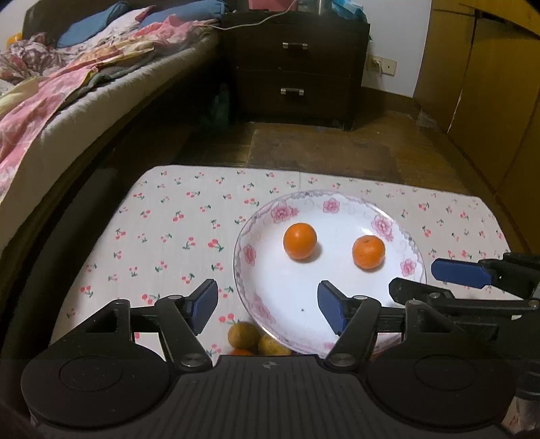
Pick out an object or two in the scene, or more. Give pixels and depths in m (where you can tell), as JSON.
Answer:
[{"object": "dark nightstand", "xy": [297, 68], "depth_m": 0.824}, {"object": "wooden cabinet", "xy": [489, 101]}, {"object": "cherry-print cloth", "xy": [169, 236], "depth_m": 0.272}]

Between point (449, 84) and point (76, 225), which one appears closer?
point (76, 225)

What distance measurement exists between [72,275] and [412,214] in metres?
0.437

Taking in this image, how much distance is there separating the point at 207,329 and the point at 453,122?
119.5 cm

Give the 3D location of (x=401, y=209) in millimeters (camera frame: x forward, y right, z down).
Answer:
(306, 178, -23)

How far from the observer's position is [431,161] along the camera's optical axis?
91.3 centimetres

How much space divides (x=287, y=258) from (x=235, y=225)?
7.6 centimetres

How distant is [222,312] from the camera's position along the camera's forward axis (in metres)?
0.217

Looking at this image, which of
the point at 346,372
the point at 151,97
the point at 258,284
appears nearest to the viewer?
the point at 346,372

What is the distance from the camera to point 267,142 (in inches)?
17.32

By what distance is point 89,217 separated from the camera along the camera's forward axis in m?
0.270

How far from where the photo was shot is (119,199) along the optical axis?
1.079 feet

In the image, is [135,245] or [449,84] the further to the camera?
[449,84]

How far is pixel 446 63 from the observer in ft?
2.505

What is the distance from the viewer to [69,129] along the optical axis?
0.212 meters

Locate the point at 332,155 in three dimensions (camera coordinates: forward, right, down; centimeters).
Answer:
(41.7, 11.0, -12.4)

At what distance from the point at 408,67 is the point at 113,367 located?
1574 millimetres

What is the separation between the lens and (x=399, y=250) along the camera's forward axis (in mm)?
241
